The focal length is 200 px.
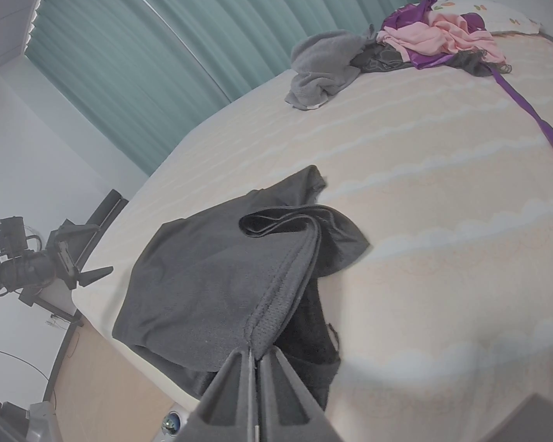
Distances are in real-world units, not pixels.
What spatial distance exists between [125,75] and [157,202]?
6.197 feet

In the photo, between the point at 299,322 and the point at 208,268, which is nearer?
the point at 299,322

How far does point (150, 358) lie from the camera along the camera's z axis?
14.8 cm

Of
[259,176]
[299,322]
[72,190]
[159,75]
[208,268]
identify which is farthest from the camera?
[72,190]

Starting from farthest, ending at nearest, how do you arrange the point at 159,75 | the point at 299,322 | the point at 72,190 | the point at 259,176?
the point at 72,190 > the point at 159,75 > the point at 259,176 > the point at 299,322

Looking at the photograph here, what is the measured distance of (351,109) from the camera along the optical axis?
29.7 cm

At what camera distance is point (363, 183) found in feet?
0.599

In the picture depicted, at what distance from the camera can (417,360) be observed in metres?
0.077

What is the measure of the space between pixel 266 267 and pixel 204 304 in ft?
0.204

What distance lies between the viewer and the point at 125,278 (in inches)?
12.94

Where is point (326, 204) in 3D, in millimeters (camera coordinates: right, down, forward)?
(47, -16, 189)

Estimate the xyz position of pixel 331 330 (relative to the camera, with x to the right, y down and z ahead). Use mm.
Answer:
(35, 64, 109)

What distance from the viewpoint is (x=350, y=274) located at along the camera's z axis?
0.430 feet

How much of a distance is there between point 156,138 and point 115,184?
2.540ft

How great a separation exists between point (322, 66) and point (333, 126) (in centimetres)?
18.4

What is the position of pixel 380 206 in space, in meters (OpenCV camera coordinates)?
(0.084, -0.012, 0.157)

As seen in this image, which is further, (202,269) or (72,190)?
(72,190)

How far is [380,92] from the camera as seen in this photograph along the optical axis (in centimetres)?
29.2

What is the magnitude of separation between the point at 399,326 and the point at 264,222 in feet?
0.405

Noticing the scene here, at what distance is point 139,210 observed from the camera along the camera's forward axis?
2.060 ft

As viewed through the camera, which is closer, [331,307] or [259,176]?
[331,307]

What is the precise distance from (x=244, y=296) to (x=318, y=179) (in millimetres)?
139

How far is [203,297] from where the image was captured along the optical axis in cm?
15.1
